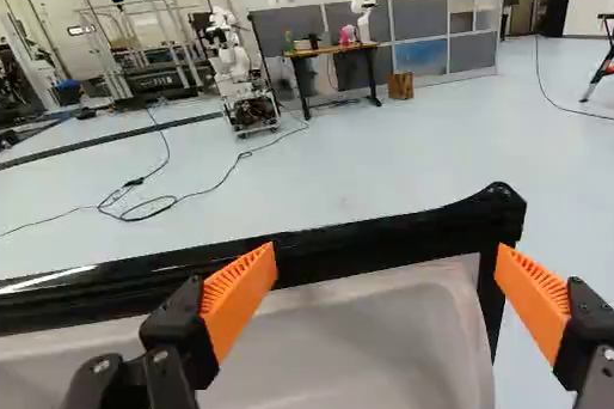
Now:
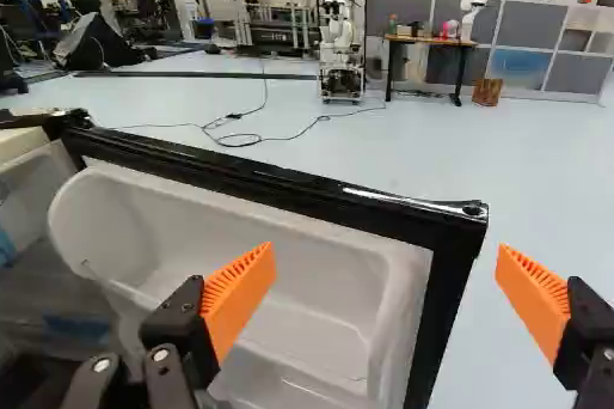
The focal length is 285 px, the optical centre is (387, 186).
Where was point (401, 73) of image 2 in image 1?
[312, 88]
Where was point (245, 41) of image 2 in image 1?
[123, 94]
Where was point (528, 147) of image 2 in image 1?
[455, 128]
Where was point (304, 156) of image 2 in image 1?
[234, 203]
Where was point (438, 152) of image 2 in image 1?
[376, 156]
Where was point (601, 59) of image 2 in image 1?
[488, 34]
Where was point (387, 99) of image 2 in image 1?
[307, 118]
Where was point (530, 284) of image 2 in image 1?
on the gripper
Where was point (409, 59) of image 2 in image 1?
[316, 72]
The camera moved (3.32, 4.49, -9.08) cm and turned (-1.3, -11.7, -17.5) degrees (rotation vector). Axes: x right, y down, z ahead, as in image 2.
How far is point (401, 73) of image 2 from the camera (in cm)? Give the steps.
Same point in image 1: (312, 88)
Lens distortion: small
With the camera's turn undone = (312, 88) rotated by (1.3, 11.7, 17.5) degrees = (404, 74)
Parallax in x = 404 - 401 = 3 px, too small to triangulate
Estimated depth ≈ 378.2 cm
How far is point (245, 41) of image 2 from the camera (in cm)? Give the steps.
Same point in image 1: (123, 94)
Lens distortion: small
With the camera's turn undone = (123, 94) rotated by (1.3, 11.7, 17.5) degrees = (246, 42)
Parallax in x = 246 - 245 = 1 px, too small to triangulate
Estimated depth ≈ 531.7 cm
